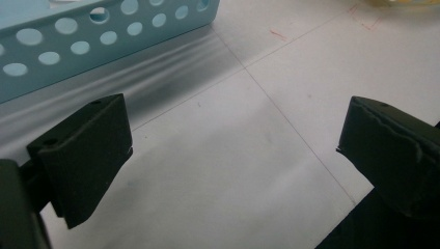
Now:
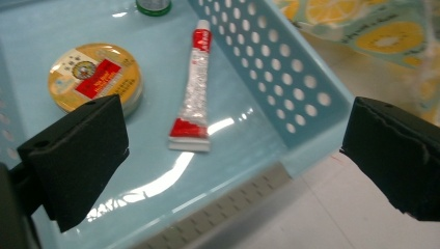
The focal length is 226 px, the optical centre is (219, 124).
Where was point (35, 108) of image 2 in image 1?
out of view
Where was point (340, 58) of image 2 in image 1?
out of view
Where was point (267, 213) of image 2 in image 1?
[180, 86]
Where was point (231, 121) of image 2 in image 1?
out of view
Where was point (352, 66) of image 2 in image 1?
out of view
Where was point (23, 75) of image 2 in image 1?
out of view
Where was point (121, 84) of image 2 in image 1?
out of view
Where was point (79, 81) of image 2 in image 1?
out of view
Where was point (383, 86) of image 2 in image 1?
out of view
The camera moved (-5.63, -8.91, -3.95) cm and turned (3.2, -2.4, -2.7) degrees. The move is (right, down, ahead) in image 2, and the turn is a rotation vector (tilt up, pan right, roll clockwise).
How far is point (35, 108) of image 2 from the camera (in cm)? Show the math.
In image 1: out of view, so can't triangulate
Depth ≈ 19.1 cm
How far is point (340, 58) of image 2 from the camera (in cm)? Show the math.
In image 1: out of view, so can't triangulate
Depth ≈ 26.3 cm
